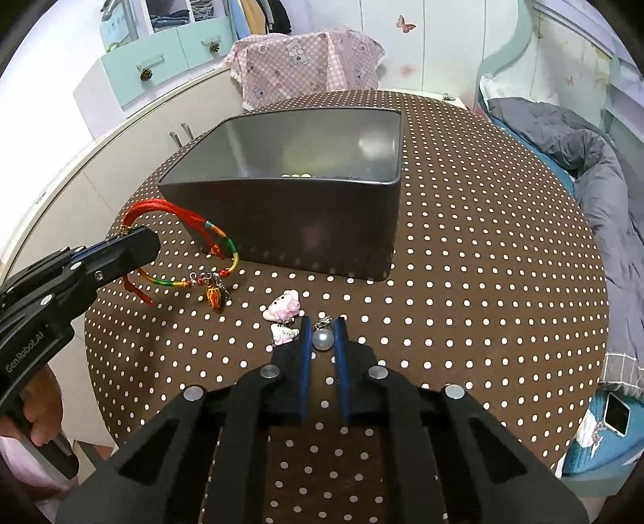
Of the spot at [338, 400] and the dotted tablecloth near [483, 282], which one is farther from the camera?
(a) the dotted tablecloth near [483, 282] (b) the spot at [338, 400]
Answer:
a
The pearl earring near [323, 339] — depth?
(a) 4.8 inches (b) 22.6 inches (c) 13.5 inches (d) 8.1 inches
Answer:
a
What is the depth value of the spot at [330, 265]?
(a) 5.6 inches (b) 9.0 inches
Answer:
a
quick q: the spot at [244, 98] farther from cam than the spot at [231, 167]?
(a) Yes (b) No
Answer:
a
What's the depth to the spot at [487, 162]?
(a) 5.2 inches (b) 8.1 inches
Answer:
b
